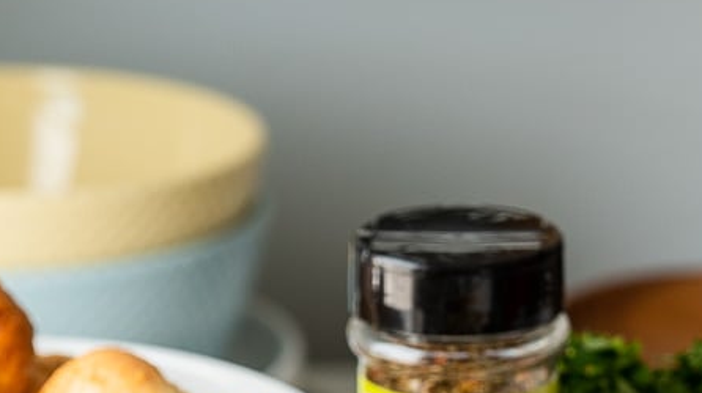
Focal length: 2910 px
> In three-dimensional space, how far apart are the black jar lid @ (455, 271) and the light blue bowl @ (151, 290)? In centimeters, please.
26.8 centimeters
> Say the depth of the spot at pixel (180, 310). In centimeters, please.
108.4 centimeters
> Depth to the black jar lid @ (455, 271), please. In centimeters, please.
82.5 centimeters
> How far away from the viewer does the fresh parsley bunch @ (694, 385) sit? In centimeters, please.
96.4 centimeters
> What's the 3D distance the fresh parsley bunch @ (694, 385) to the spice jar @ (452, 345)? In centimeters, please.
14.8 centimeters
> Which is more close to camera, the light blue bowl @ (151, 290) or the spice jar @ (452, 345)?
The spice jar
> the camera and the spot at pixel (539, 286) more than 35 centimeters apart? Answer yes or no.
Yes
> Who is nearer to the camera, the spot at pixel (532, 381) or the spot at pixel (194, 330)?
The spot at pixel (532, 381)
